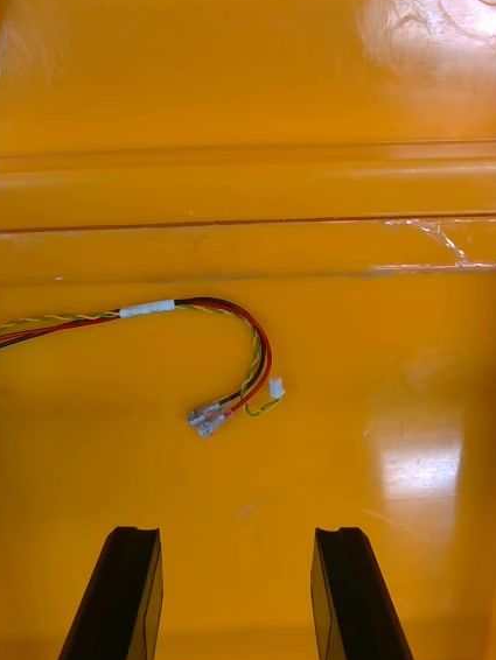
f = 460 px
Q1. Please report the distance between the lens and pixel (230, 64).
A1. 0.168 m.

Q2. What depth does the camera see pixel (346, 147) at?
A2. 0.179 m.

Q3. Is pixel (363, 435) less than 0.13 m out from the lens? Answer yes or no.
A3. No.

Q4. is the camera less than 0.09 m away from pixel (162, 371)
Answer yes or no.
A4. No.

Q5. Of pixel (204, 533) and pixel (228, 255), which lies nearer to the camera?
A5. Pixel (228, 255).

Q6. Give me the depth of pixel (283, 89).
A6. 0.172 m.

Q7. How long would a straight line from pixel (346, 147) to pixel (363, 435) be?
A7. 0.134 m.

